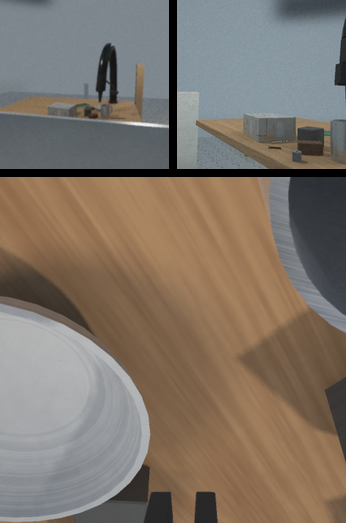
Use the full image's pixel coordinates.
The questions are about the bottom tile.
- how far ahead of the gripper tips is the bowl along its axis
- 82 mm
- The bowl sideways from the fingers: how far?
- Left by 75 mm
